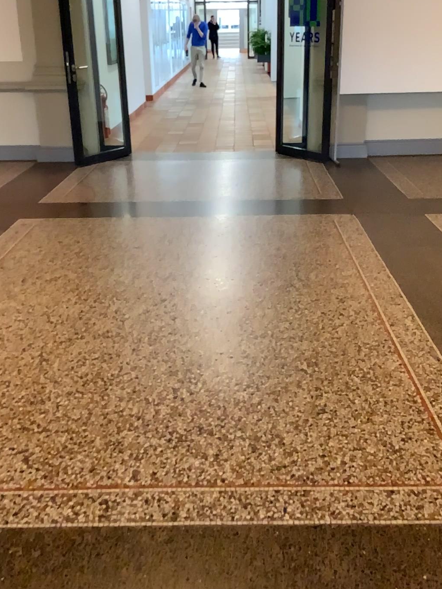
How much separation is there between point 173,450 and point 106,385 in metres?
0.59

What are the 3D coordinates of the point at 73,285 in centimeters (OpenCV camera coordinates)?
(-89, -5, 416)

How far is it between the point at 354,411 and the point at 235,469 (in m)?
0.61

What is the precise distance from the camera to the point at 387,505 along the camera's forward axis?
7.32 ft

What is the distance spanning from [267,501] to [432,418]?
835 millimetres

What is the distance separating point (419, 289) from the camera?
400cm

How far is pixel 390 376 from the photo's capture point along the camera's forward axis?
3.05 meters

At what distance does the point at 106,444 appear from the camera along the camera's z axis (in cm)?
259

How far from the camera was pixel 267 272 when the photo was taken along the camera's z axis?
4310 mm

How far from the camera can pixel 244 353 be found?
3288mm

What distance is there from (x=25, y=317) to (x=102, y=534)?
1.84 meters

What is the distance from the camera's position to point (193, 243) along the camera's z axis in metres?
4.86

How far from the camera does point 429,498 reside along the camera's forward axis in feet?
7.39

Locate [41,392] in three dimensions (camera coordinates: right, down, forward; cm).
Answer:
(-77, 42, 297)

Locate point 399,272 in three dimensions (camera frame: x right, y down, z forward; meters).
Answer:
(1.11, -0.13, 4.26)

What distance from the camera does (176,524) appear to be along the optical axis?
7.13 ft
